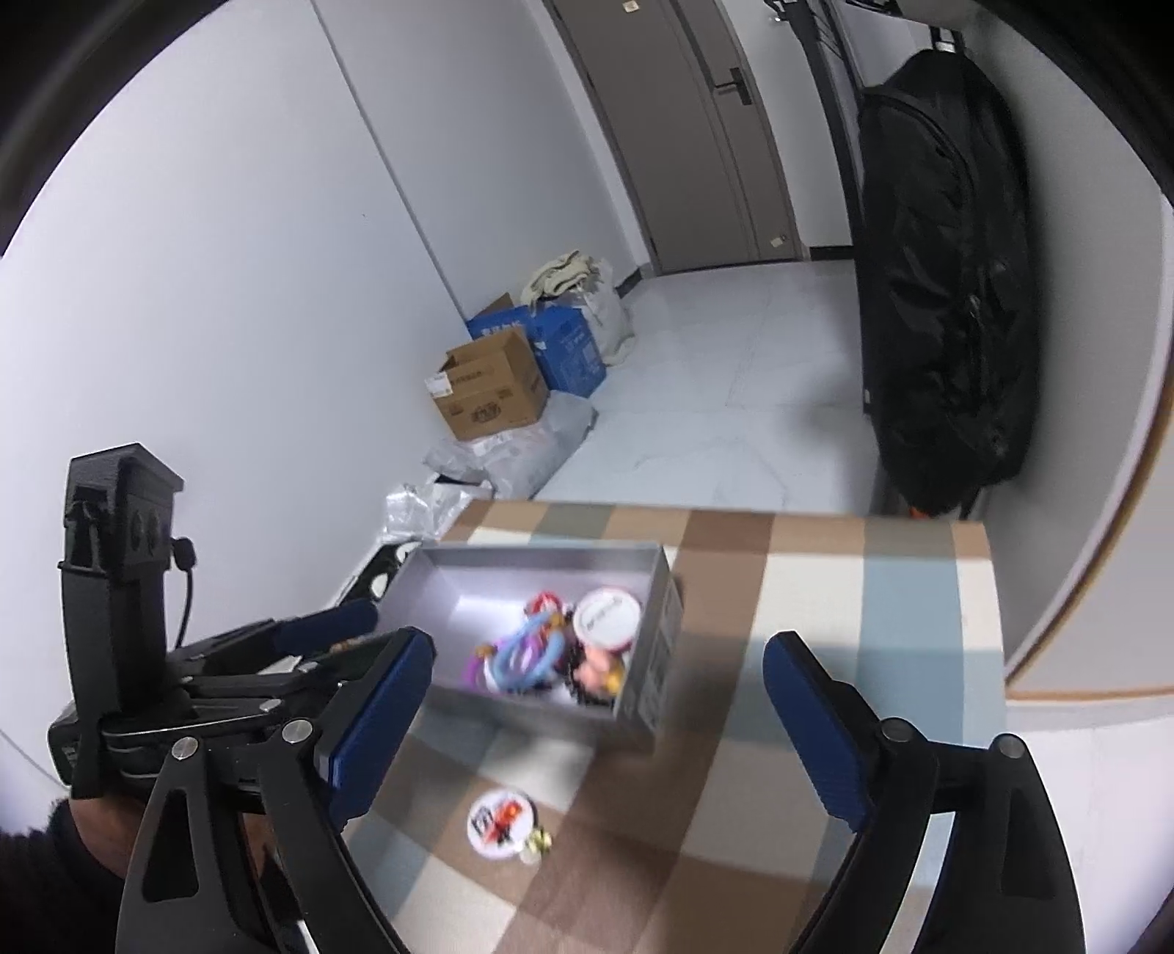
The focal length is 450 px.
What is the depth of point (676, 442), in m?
1.128
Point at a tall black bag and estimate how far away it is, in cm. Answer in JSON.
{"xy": [947, 282], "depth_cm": 23.2}
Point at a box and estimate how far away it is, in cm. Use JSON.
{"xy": [486, 389], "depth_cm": 111.3}
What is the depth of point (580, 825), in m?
0.189
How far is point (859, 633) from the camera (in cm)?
21.3
